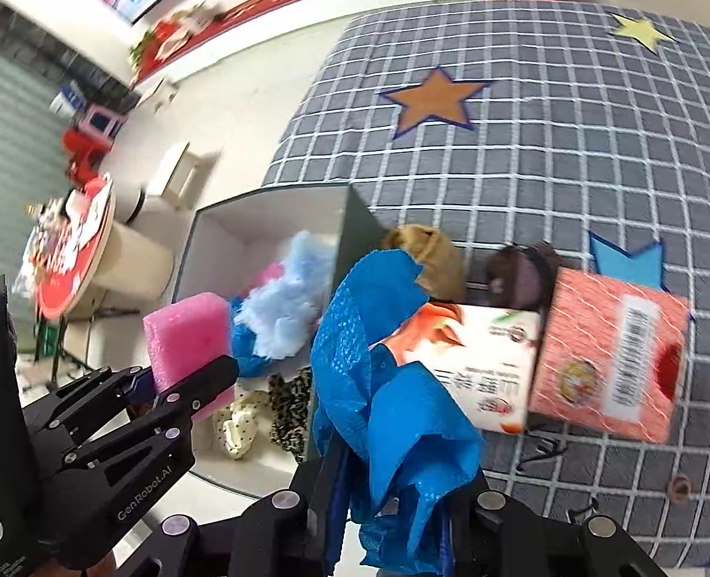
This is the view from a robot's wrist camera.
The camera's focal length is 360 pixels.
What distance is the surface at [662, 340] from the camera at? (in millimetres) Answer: Approximately 131 mm.
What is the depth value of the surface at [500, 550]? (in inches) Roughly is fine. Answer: It's roughly 2 in from the lens.
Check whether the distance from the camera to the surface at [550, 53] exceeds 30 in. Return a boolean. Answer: false
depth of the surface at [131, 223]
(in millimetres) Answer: Roughly 1883 mm from the viewpoint.
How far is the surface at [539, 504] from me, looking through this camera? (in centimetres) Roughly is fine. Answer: Its depth is about 24 cm.
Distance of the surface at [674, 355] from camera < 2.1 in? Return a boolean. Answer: false
